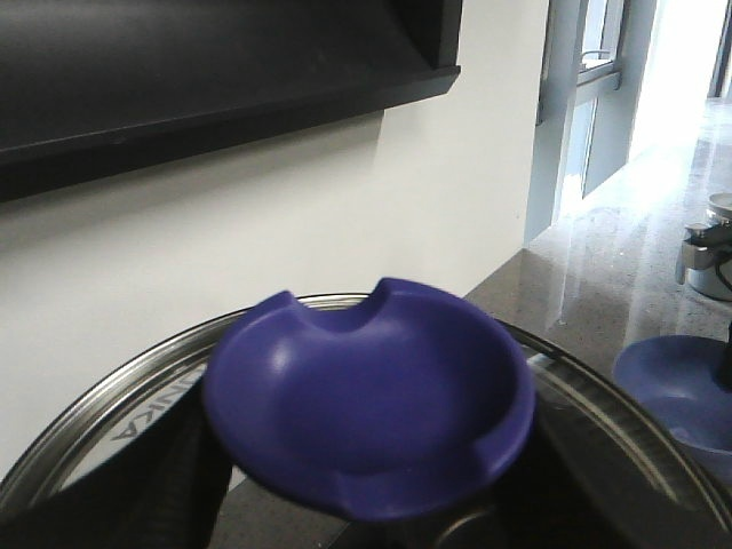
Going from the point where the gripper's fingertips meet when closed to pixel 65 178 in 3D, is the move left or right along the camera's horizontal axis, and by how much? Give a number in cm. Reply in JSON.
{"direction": "left", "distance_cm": 13.3}

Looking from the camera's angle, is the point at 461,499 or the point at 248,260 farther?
the point at 248,260

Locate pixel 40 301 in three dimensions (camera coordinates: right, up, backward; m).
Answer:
(-0.180, -0.027, -0.315)

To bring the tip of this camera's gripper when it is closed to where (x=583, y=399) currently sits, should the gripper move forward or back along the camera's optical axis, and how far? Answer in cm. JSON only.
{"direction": "forward", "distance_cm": 6.0}

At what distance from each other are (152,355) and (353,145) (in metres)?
0.363

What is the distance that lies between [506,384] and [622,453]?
0.087 ft

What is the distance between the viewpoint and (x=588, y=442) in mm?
91

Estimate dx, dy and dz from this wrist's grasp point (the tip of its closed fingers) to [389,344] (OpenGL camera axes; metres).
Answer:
(0.005, 0.012, -0.008)

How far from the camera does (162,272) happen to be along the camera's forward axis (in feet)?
1.231

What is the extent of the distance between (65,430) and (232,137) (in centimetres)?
20.2

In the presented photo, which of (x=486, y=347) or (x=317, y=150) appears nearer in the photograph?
(x=486, y=347)

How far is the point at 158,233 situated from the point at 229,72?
0.380 feet

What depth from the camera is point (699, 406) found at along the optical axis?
0.552 m

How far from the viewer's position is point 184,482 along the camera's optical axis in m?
0.096

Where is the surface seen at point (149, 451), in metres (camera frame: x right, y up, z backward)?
(-0.034, -0.031, -0.089)

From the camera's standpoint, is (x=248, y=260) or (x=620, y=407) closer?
(x=620, y=407)

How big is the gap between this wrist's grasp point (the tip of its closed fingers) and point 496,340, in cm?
3.1

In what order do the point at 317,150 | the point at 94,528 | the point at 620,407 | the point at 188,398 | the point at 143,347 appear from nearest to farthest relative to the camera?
the point at 94,528 → the point at 188,398 → the point at 620,407 → the point at 143,347 → the point at 317,150

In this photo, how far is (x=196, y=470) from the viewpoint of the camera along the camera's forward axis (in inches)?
3.96

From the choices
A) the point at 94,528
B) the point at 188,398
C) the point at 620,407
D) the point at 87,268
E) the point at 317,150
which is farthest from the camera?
the point at 317,150

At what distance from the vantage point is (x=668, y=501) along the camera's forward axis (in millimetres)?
75

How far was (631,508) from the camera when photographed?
3.07 inches

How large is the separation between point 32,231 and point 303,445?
26.4 cm

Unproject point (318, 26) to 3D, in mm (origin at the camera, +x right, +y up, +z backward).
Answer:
(-33, 151, -382)

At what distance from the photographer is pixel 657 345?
576 millimetres

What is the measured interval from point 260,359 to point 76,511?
0.162 ft

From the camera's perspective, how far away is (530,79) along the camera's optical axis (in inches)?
30.68
